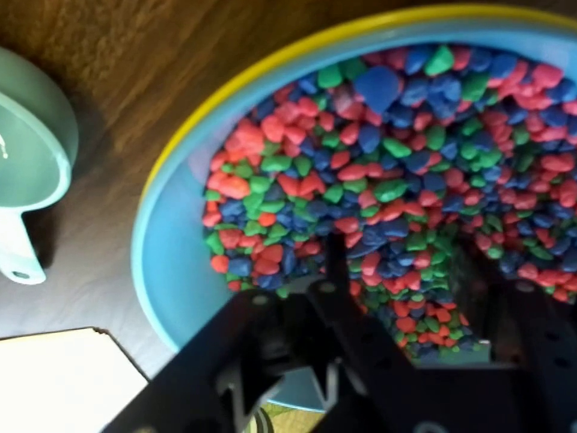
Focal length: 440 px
depth at the light blue bowl at (170, 265): 5.8 inches
spatial distance the point at (312, 67) to the light blue bowl at (170, 265): 3.4 inches
the point at (194, 261) camera distance: 6.4 inches
the point at (378, 340) distance from the point at (273, 24): 4.5 inches
